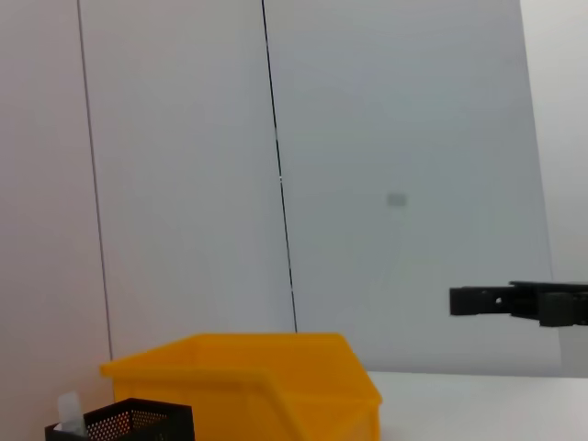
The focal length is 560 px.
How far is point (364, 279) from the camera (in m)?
0.885
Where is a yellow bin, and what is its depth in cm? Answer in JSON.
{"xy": [252, 386], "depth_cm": 43.1}
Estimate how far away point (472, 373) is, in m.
0.808
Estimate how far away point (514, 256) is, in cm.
79.0
